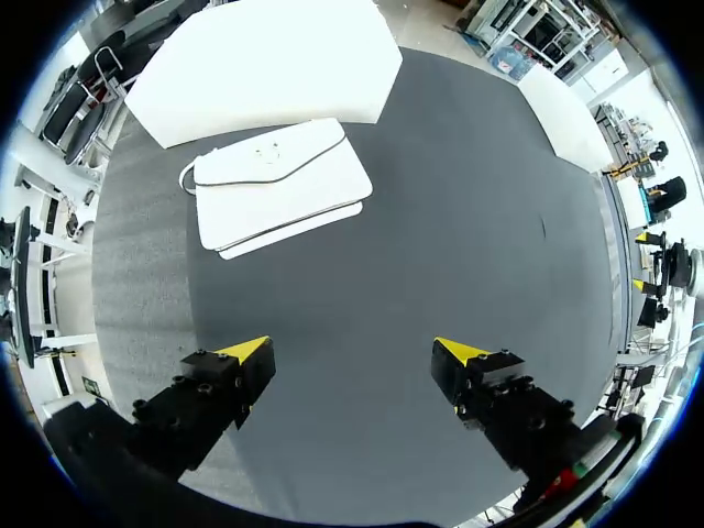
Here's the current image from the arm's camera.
Operator: Tell me the distance from the viewpoint to point (387, 80). [cm] Return JSON.
Robot: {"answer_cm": 23.5}
Operator: Tell me the distance from the viewpoint to point (342, 304). [cm] Return JSON.
Robot: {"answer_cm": 29.1}
Operator: Tell me the distance from the viewpoint to point (293, 366). [cm] Return JSON.
Robot: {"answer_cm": 27.1}
Operator: Tell me the distance from the viewpoint to point (382, 77). [cm] Return JSON.
Robot: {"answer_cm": 22.9}
Operator: Tell me the distance from the viewpoint to point (201, 249). [cm] Return JSON.
Robot: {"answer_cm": 27.0}
Operator: Tell me the distance from the viewpoint to point (366, 182). [cm] Return JSON.
Robot: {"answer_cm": 25.1}
Operator: Estimate the real-world distance between point (382, 77) and point (387, 80). [cm] Return JSON.
Robot: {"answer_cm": 1.0}
